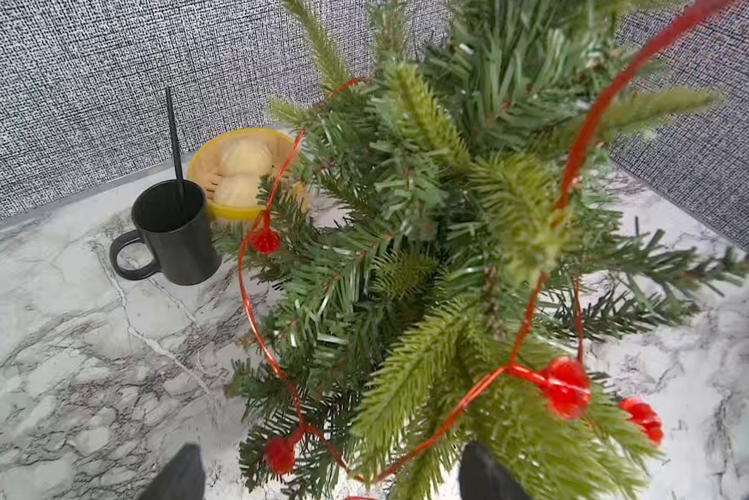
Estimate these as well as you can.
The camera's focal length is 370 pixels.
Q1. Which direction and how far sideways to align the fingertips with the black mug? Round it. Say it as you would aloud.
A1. left sixteen centimetres

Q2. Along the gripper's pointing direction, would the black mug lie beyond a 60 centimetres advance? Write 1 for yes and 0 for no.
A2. 0

